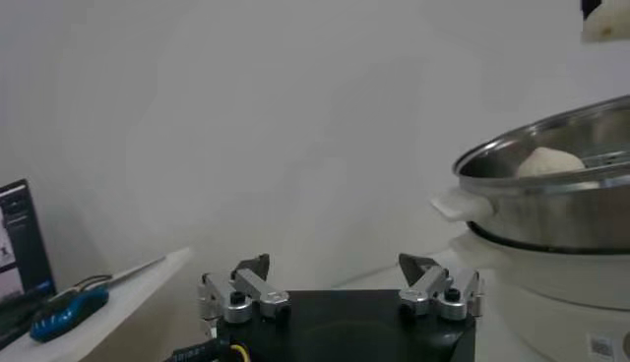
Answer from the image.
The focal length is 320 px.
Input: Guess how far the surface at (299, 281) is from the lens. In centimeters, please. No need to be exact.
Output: The surface at (299, 281) sits 72 cm from the camera.
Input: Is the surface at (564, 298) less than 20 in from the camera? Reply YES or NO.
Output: YES
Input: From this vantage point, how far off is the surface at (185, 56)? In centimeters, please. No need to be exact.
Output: The surface at (185, 56) lies at roughly 66 cm from the camera.
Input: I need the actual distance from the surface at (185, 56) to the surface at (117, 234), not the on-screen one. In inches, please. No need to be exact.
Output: Measured in 3D, the distance from the surface at (185, 56) to the surface at (117, 234) is 17 in.
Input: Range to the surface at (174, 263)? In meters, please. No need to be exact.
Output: The estimated depth of the surface at (174, 263) from the camera is 0.57 m.
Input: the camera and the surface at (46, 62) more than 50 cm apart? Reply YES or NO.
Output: YES
